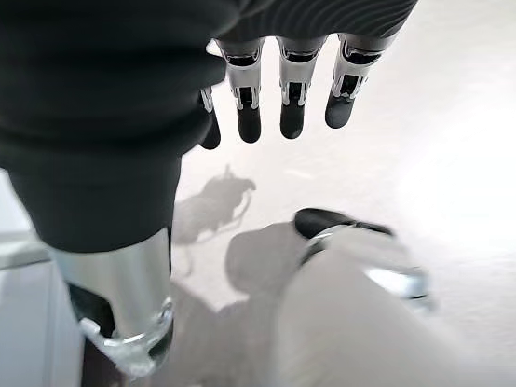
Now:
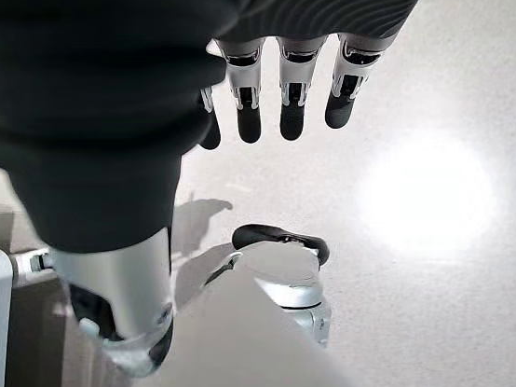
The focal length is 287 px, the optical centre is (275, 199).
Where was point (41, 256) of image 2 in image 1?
hidden
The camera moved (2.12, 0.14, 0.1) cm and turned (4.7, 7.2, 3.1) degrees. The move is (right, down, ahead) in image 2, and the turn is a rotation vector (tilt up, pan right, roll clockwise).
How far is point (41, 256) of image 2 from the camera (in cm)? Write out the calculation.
Same point in image 1: hidden, so can't triangulate
Depth ~ 61.6 cm
